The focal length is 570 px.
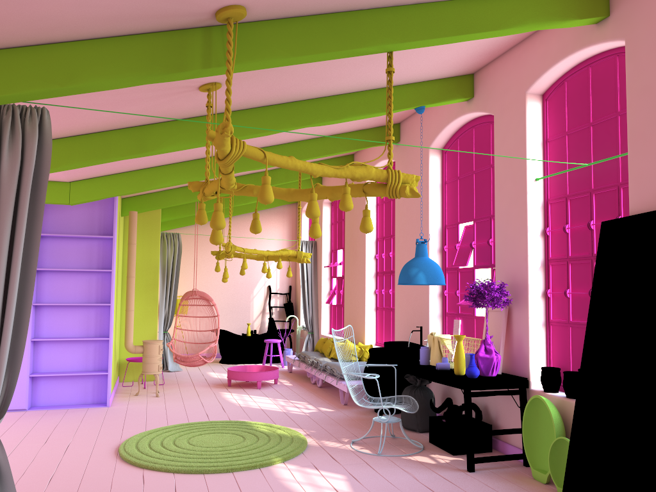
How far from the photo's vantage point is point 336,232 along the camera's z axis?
470 inches

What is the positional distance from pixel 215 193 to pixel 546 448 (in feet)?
12.0

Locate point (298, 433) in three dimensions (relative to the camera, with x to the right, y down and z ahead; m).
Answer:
(-0.32, 2.00, 6.27)

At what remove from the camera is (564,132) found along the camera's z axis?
17.6 feet

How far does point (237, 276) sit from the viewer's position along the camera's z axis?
1384 centimetres

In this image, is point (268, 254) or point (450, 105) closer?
point (450, 105)

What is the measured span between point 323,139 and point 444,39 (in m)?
4.04

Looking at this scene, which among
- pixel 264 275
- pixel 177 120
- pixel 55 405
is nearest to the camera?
pixel 177 120

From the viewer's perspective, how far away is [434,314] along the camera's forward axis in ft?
24.4

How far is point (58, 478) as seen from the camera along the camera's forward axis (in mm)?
4819

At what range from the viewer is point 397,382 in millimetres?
7374

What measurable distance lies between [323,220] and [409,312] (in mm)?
4677

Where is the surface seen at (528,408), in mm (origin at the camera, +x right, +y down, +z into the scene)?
(1794, 1392, 5074)

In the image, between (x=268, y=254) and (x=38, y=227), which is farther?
(x=268, y=254)

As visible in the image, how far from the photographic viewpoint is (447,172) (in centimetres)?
749

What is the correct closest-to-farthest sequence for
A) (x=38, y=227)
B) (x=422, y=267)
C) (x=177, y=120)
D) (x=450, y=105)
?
(x=38, y=227) → (x=177, y=120) → (x=422, y=267) → (x=450, y=105)

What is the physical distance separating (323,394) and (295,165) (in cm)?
597

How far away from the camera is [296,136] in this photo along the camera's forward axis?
760 centimetres

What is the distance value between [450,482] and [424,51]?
3834 mm

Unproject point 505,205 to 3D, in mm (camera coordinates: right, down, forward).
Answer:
(1829, -488, 5866)

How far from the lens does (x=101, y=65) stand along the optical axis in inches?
134

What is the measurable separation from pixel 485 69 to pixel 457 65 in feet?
1.60

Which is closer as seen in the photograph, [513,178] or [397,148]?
[513,178]
